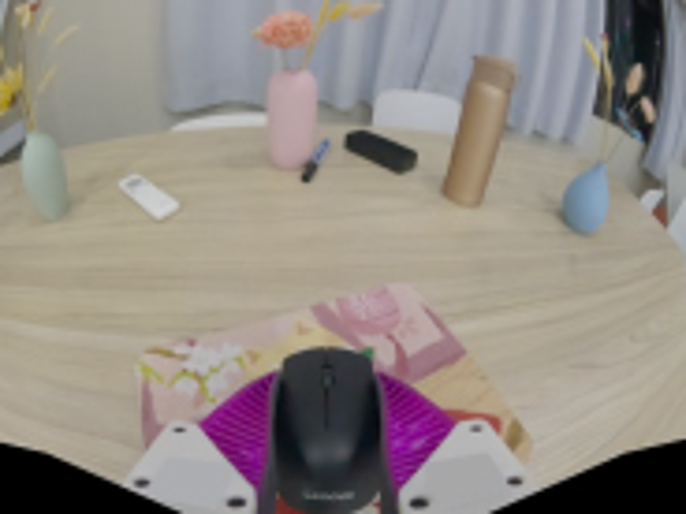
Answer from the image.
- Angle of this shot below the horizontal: 41°
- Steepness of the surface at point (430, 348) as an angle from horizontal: 0°
